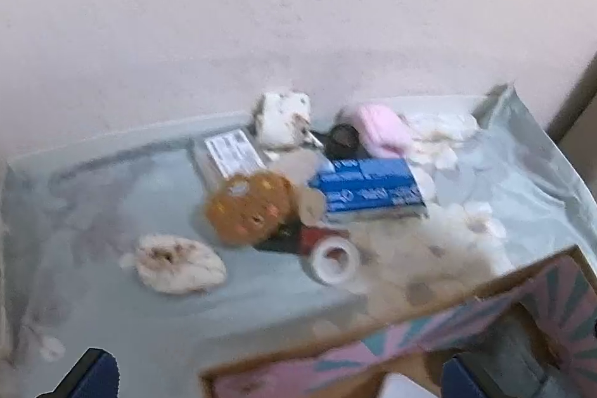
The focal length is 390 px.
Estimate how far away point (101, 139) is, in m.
0.351
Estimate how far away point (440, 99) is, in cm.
43.4
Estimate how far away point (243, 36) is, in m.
0.315
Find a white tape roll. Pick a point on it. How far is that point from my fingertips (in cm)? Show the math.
Where the fingertips would meet: at (278, 357), depth ~ 13.1 cm
White tape roll: at (334, 260), depth ~ 35.2 cm
Ahead = object depth - fingertip depth = 35.2 - 13.1 = 22.1 cm
Right of the fingertips ~ 5.1 cm
Down from the fingertips ~ -3.0 cm
Straight-line distance = sqrt(ahead**2 + right**2 + down**2) = sqrt(22.1**2 + 5.1**2 + (-3.0)**2) = 22.9 cm
